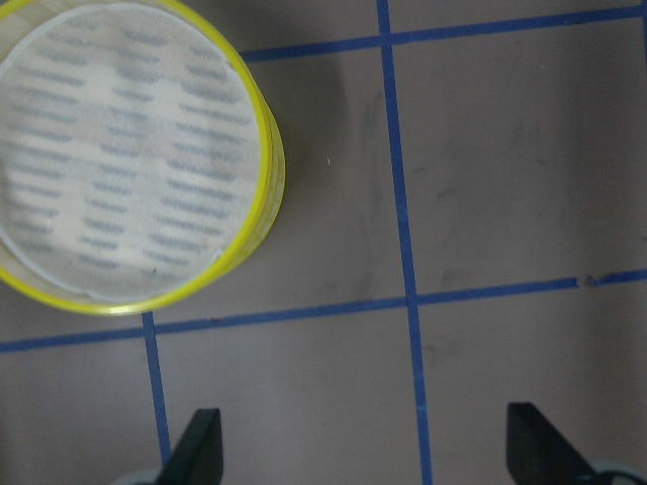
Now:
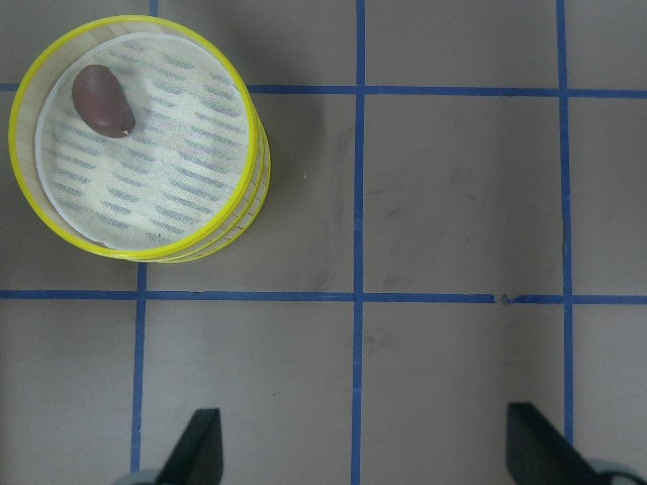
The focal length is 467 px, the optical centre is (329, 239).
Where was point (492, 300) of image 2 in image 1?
[575, 284]
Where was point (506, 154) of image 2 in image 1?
[580, 100]
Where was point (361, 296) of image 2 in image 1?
[415, 299]
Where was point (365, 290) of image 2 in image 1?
[419, 291]
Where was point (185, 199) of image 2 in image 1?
[184, 221]
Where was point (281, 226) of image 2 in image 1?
[307, 228]
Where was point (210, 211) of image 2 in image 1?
[220, 233]
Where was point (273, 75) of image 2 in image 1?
[270, 33]
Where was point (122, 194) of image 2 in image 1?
[103, 225]
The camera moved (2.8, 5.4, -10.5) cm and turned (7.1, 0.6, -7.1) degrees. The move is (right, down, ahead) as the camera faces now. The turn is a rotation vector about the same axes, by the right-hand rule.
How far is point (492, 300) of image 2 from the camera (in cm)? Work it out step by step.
In image 1: (575, 284)
Lens distortion: small
Without the rotation = (575, 284) rotated by (-7.1, -0.6, 7.1) degrees = (563, 374)
Disparity in y = 374 - 300 = 74 px
Pixels from centre = 374 - 239 = 135 px
Depth = (focal length × move down - pixels from centre × move ahead) / disparity = (467 × 5.4 - 135 × (-10.5)) / 74 = (2521.8 - (-1417.5)) / 74 = 3939.3 / 74 = 53.2 cm
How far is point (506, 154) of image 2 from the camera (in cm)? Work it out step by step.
In image 1: (580, 100)
Lens distortion: small
Without the rotation = (580, 100) rotated by (-7.1, -0.6, 7.1) degrees = (579, 192)
Disparity in x = 579 - 506 = 73 px
Pixels from centre = 579 - 329 = 250 px
Depth = (focal length × move right - pixels from centre × move ahead) / disparity = (467 × 2.8 - 250 × (-10.5)) / 73 = (1307.6 - (-2625)) / 73 = 3932.6 / 73 = 53.9 cm
